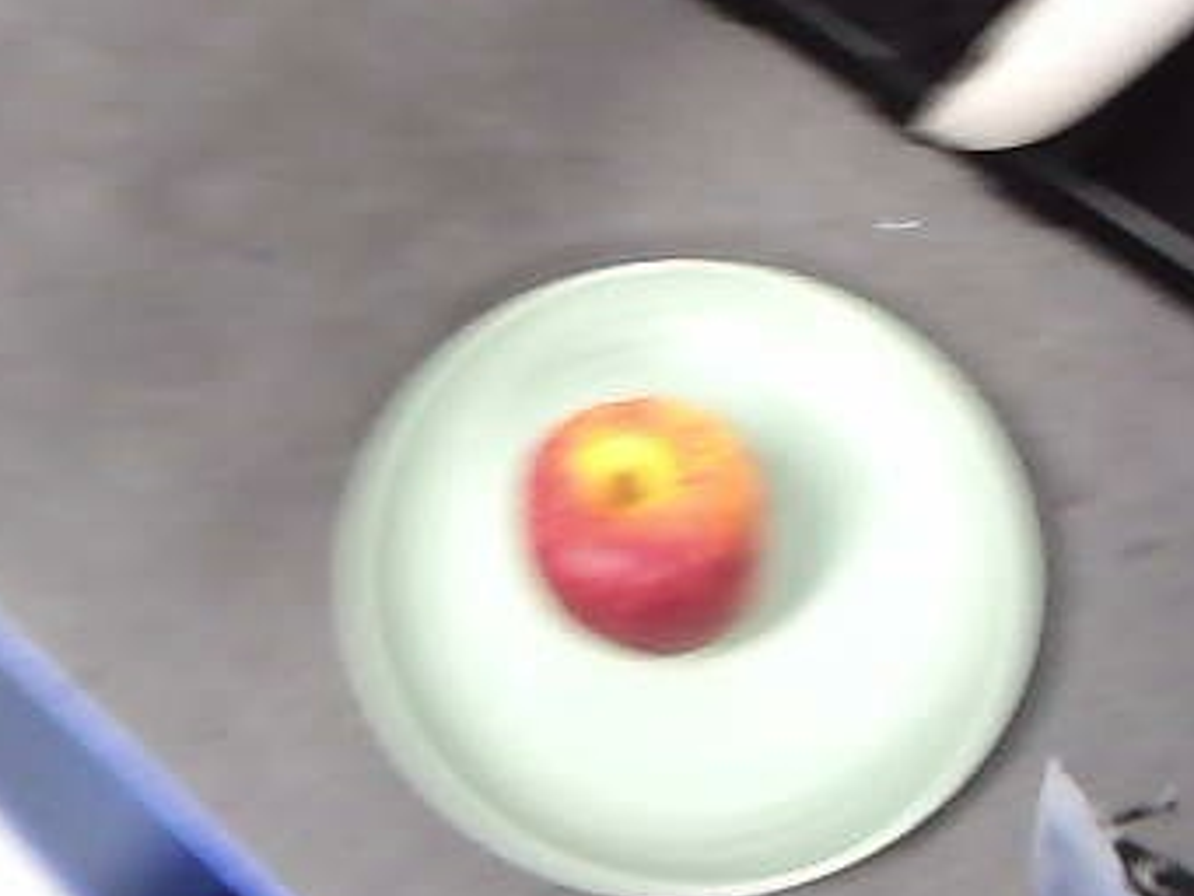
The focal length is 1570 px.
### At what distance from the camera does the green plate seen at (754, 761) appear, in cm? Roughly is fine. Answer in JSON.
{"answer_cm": 46}

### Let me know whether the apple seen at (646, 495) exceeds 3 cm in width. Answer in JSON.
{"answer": true}

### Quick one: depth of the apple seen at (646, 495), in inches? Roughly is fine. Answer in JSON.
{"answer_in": 17}

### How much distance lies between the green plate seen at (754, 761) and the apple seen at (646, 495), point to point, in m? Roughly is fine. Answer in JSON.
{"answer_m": 0.09}

